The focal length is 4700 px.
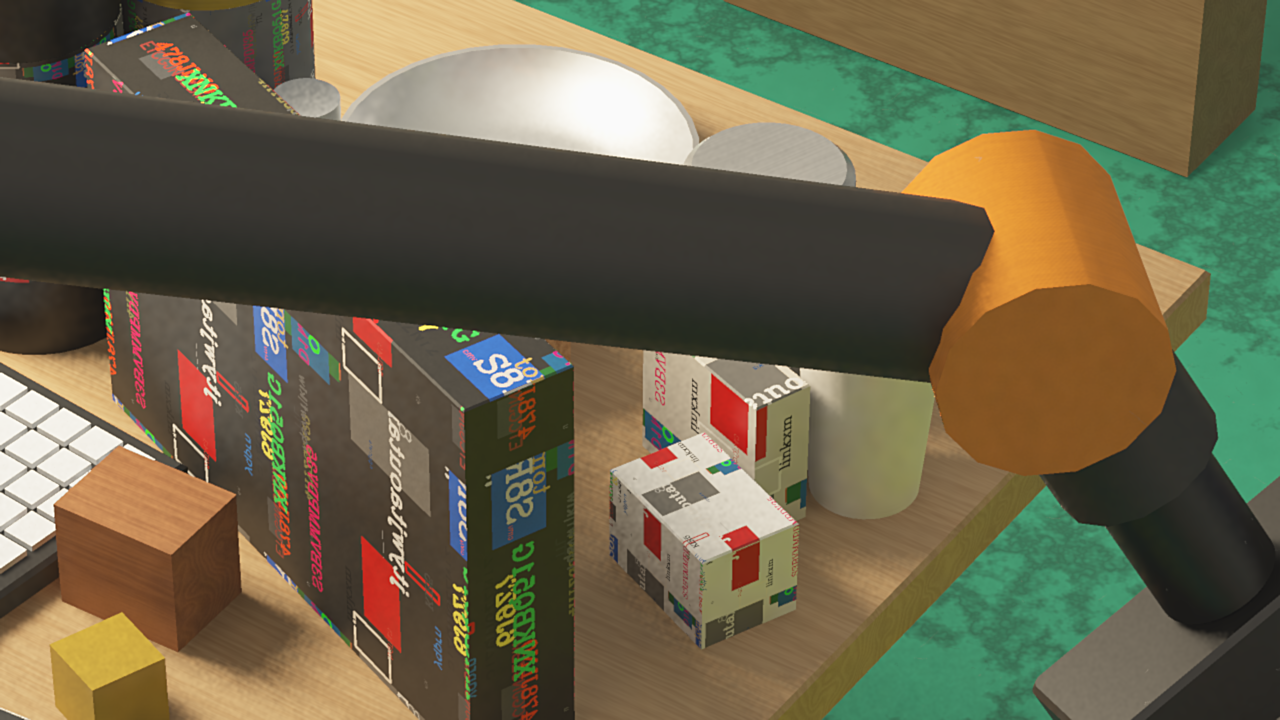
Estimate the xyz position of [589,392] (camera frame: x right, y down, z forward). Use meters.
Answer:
(-0.022, 0.014, 2.045)

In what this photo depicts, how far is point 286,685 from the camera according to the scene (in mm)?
1895

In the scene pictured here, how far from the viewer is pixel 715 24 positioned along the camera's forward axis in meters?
3.594

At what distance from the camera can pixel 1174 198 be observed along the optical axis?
3421 mm

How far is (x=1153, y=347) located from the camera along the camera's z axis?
1374 millimetres

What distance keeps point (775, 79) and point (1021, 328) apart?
7.164 ft

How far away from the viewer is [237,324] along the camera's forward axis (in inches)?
74.46

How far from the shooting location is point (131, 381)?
6.598 ft

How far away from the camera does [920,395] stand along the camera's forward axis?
1.941 meters

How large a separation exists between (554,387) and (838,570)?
0.773ft

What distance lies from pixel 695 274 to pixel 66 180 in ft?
0.605

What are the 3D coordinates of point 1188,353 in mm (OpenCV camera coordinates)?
(382, -5, 3277)

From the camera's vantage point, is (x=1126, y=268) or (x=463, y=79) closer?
(x=1126, y=268)

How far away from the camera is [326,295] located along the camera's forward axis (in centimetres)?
131.7

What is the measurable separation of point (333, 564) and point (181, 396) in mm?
121

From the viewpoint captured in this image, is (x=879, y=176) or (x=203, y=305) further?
(x=879, y=176)

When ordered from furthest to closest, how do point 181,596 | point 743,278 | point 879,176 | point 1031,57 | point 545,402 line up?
point 1031,57
point 879,176
point 181,596
point 545,402
point 743,278
